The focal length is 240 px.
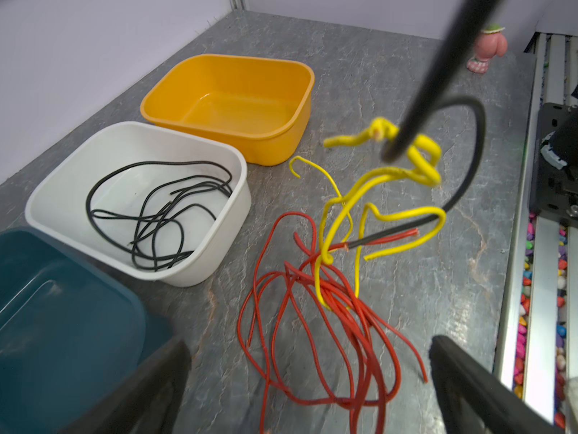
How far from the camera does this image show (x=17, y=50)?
1.385 ft

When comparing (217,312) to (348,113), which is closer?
(217,312)

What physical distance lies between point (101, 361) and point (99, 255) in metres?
0.103

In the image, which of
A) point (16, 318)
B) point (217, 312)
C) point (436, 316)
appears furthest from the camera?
point (16, 318)

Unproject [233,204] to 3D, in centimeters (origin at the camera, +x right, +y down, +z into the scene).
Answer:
(-5.9, -1.3, 26.7)

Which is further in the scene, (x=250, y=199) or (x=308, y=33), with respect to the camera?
(x=308, y=33)

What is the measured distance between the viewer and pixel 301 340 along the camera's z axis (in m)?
0.243

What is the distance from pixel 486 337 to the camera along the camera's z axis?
218 millimetres

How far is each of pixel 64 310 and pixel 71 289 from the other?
0.075 ft

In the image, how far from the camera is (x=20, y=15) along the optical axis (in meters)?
0.412

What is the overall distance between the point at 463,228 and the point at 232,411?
29.8 centimetres

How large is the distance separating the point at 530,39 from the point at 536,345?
563 mm

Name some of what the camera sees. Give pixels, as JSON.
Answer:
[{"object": "single black cable", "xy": [482, 127]}]

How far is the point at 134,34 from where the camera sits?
542mm

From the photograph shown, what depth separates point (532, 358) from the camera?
8.16 inches

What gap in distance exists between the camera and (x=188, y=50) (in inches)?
23.14

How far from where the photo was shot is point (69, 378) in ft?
0.846

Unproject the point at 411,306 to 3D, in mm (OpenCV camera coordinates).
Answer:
(124, 84, 241)
